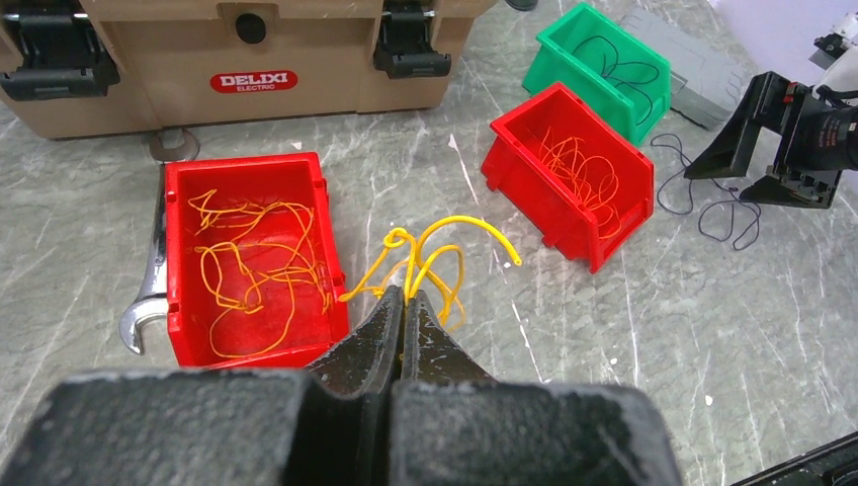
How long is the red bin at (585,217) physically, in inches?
7.4 in
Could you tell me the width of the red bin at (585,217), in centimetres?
13.0 cm
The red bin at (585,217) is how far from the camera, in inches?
16.1 in
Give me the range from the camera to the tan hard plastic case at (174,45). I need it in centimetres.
35.3 cm
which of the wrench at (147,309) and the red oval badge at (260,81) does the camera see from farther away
The red oval badge
